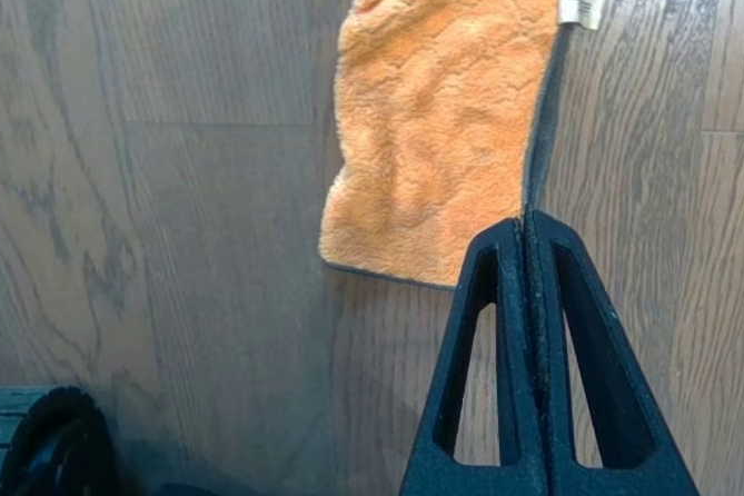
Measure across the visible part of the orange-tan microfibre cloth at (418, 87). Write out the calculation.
Real span ≈ 14.1 cm
Edges: (337, 71), (555, 115)
Span in the image = √((555 - 337)² + (115 - 71)²) = 222 px
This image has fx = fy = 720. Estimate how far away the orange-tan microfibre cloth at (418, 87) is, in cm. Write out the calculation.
Distance from the camera = focal length · real span / span in the image = 720 · 14.1 / 222 = 45.7 cm
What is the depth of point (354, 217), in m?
0.480
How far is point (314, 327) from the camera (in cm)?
52.7
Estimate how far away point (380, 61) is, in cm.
44.6
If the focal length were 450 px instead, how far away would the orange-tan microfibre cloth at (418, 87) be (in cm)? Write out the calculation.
Distance from the camera = focal length · real span / span in the image = 450 · 14.1 / 222 = 28.6 cm
